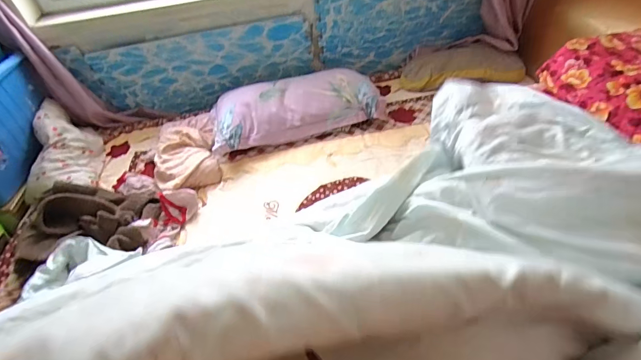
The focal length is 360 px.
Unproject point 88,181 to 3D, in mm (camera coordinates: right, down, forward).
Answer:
(-927, 5, 1450)

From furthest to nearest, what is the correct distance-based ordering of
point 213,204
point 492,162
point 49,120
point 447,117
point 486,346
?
point 49,120
point 213,204
point 447,117
point 492,162
point 486,346

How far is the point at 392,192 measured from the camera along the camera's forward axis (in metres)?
0.84

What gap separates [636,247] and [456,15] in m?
1.48

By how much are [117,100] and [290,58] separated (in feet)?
2.94

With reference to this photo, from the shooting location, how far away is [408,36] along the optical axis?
176.0cm

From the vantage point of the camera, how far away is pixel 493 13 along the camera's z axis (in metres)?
1.54

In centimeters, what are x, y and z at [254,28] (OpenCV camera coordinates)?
(-29.9, -68.4, 163.9)

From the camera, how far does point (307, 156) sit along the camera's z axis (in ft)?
4.76

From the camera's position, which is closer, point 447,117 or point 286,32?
point 447,117

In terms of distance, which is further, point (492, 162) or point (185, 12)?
point (185, 12)

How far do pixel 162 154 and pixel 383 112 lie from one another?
3.015 ft

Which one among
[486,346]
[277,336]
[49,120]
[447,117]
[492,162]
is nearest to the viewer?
[277,336]

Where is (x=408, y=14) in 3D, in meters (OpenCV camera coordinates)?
(0.400, -0.756, 1.670)

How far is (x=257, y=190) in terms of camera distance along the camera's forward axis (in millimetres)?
1354

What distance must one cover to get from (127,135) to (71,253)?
0.86 metres

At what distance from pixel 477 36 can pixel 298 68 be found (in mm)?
854

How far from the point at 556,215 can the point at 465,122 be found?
40.0 centimetres

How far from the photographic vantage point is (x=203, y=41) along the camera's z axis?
168.2 centimetres

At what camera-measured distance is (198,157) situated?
4.763 feet

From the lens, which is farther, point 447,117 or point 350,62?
point 350,62

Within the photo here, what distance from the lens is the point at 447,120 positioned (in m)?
1.02

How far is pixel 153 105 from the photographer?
1.86 metres
